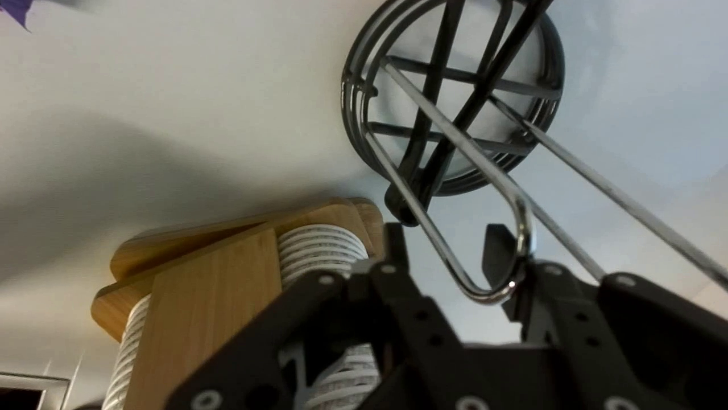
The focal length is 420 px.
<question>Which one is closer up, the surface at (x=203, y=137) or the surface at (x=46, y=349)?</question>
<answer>The surface at (x=203, y=137).</answer>
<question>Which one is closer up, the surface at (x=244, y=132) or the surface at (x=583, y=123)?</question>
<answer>The surface at (x=244, y=132).</answer>
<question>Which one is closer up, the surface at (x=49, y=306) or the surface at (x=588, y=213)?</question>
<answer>The surface at (x=49, y=306).</answer>
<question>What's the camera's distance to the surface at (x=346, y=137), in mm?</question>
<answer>321 mm.</answer>
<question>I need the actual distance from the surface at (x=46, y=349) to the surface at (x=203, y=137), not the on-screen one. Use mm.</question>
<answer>253 mm.</answer>
